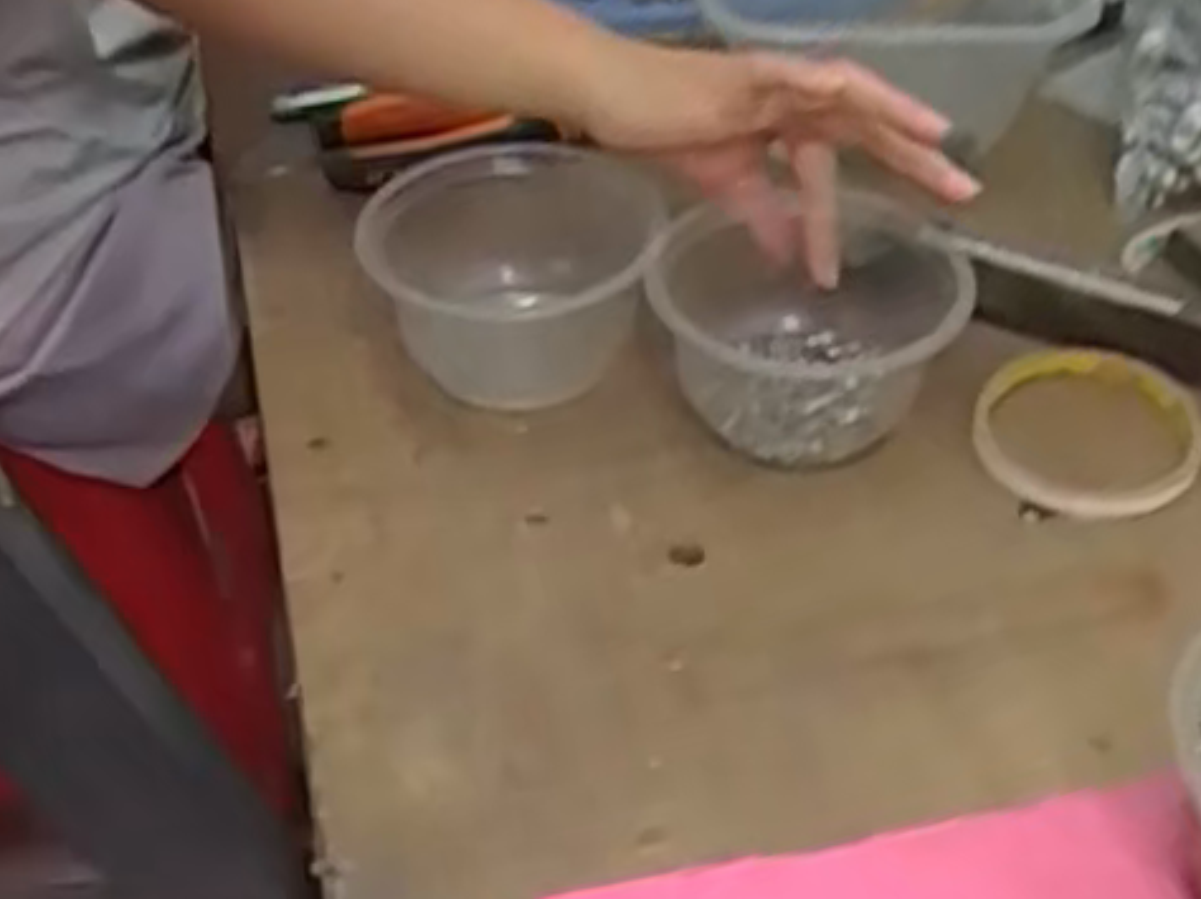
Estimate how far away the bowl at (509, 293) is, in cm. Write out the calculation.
Edges: (355, 222), (667, 222)
Actual size: about 12.3 cm
Apparent size = 667 - 355 = 312 px
Focal length: about 1620 px
Distance from the camera = focal length * actual size / apparent size = 1620 * 12.3 / 312 = 63.9 cm
